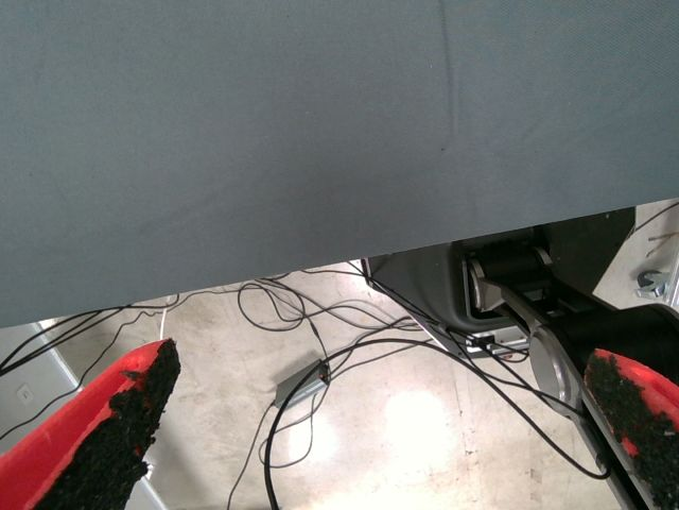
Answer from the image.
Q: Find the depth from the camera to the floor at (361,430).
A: 172cm
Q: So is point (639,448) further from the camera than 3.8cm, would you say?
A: yes
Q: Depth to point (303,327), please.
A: 147cm
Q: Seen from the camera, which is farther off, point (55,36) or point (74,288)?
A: point (74,288)
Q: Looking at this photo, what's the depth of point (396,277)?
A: 99cm
